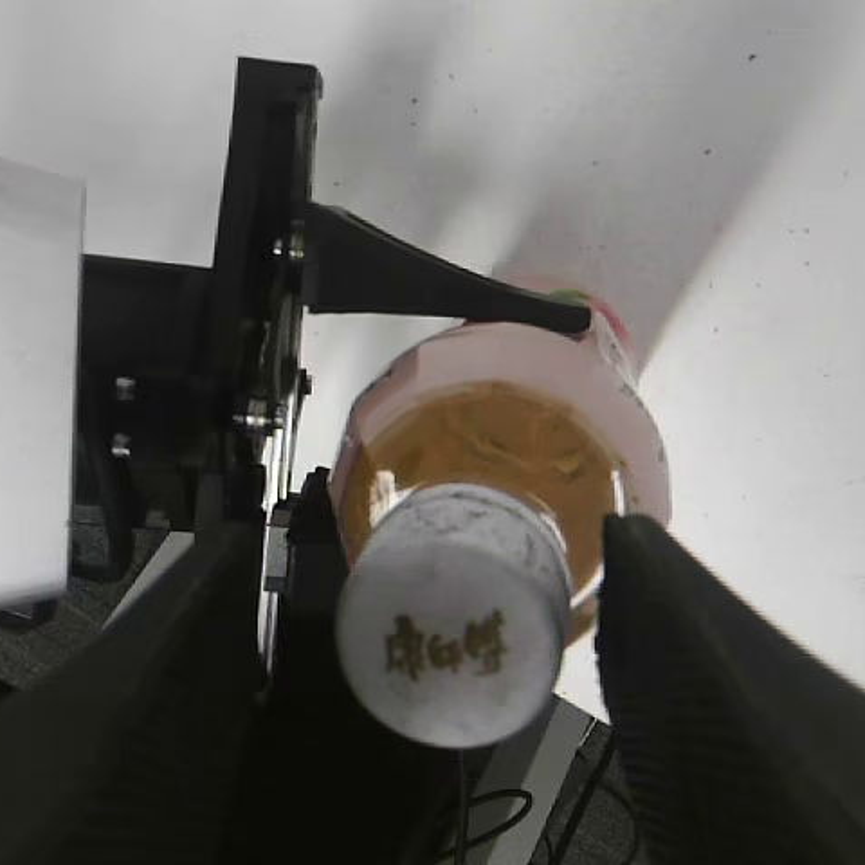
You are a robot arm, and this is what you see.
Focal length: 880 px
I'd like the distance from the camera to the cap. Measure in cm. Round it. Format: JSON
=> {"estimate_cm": 11}
